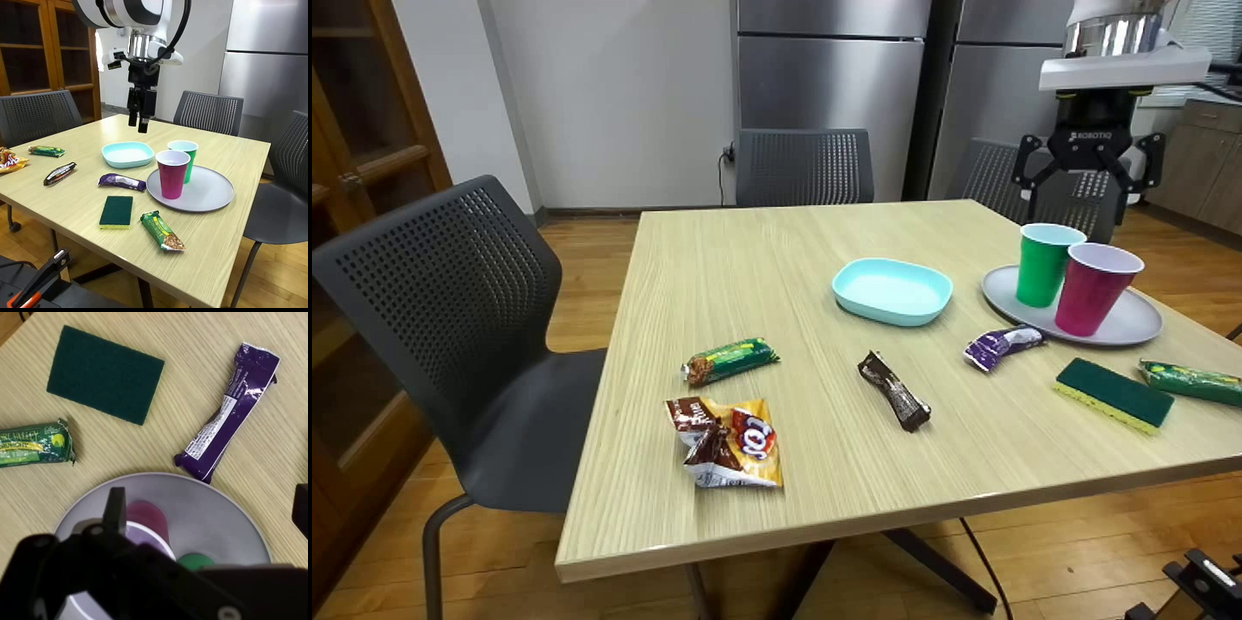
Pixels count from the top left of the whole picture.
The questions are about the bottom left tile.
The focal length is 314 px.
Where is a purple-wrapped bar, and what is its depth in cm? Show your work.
Position in the image: (238, 406)
Edges: (192, 475), (266, 350)
Apparent size = √((266 − 192)² + (475 − 350)²) = 145 px
Physical size ≈ 14.1 cm
Distance = focal length × physical size / apparent size = 314 × 14.1 / 145 = 30.5 cm
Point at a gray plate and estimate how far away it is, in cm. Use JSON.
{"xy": [204, 513], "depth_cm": 34.7}
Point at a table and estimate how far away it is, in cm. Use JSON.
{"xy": [296, 436], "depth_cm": 33.0}
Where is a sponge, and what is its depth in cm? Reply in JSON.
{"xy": [106, 375], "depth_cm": 31.9}
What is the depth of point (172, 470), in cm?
34.9
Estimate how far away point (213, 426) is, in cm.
30.6
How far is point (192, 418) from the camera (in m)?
0.337
